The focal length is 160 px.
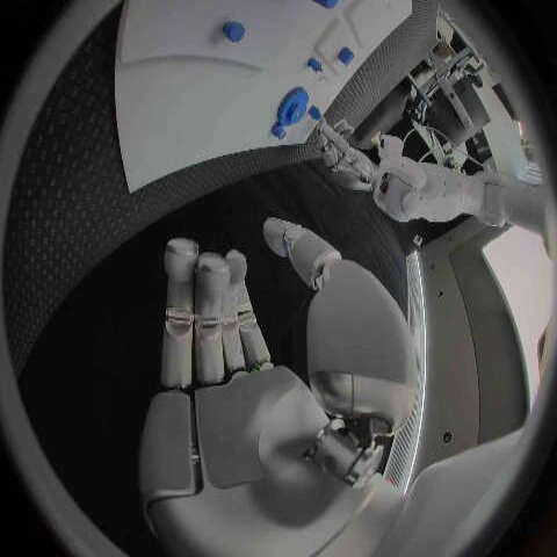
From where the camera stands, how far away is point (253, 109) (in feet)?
0.535

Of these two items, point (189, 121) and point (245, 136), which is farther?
point (245, 136)

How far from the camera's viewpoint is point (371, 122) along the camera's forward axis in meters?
1.023

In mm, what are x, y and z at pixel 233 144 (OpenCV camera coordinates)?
(-60, -159, 196)

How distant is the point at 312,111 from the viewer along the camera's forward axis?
0.237 meters

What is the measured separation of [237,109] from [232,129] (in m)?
0.025

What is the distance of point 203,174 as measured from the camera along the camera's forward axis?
0.203 meters

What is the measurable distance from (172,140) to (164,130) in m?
0.016

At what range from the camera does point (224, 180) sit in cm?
25.7

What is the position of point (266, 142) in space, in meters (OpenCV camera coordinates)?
(-0.015, -0.202, 0.249)

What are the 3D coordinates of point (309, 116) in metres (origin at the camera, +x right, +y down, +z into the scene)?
(0.075, -0.276, 0.262)

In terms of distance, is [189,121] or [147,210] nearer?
[189,121]

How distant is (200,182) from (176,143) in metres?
0.087

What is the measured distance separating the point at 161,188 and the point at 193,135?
6.8cm

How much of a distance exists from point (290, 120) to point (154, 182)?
0.698 feet

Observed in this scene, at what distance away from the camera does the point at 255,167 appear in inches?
11.91

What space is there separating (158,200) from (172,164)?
0.049 metres

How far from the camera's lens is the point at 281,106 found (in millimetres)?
185

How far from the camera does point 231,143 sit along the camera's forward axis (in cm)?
19.0

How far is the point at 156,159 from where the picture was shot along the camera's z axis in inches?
4.67
